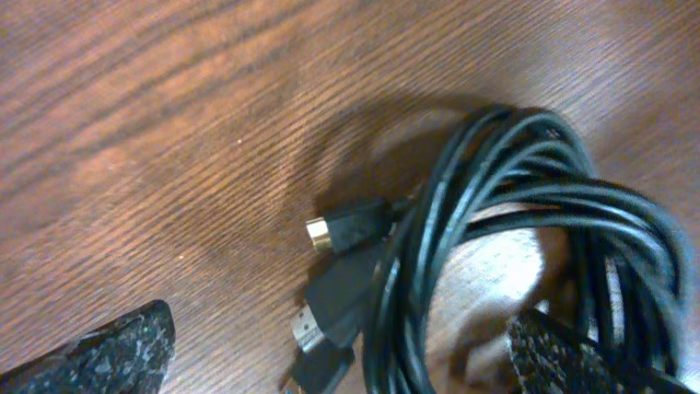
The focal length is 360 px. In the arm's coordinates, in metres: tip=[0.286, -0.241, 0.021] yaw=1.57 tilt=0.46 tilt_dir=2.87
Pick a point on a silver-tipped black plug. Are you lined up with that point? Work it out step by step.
Silver-tipped black plug: at (326, 306)
Going straight down, the gripper lands at: (340, 304)
Offset right in the picture ≈ -0.005 m
Offset up in the picture ≈ -0.002 m
Picture right, in the arm's axes = (cos(yaw), sin(yaw)) = (cos(1.57), sin(1.57)) = (0.001, 1.000)
Picture up, in the arm's axes = (-sin(yaw), cos(yaw)) = (-1.000, 0.001)
Move = offset right * picture right + offset up * picture up = -0.005 * (0.001, 1.000) + (-0.002) * (-1.000, 0.001) = (0.002, -0.005) m
Goal = tip + move = (0.286, -0.241) + (0.002, -0.005) = (0.288, -0.246) m
Length of the move = sqrt(0.002^2 + (-0.005)^2) = 0.005 m
Lined up (within 0.02 m)? 0.005 < 0.02, so yes
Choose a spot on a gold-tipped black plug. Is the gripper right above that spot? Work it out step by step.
Gold-tipped black plug: at (343, 229)
Going straight down, the gripper lands at: (340, 304)
Offset right in the picture ≈ 0.001 m
Offset up in the picture ≈ 0.023 m
Picture right, in the arm's axes = (cos(yaw), sin(yaw)) = (cos(1.57), sin(1.57)) = (0.001, 1.000)
Picture up, in the arm's axes = (-sin(yaw), cos(yaw)) = (-1.000, 0.001)
Move = offset right * picture right + offset up * picture up = 0.001 * (0.001, 1.000) + 0.023 * (-1.000, 0.001) = (-0.023, 0.001) m
Goal = tip + move = (0.286, -0.241) + (-0.023, 0.001) = (0.263, -0.240) m
Length of the move = sqrt((-0.023)^2 + 0.001^2) = 0.023 m
Lined up (within 0.02 m)? 0.023 >= 0.02, so no
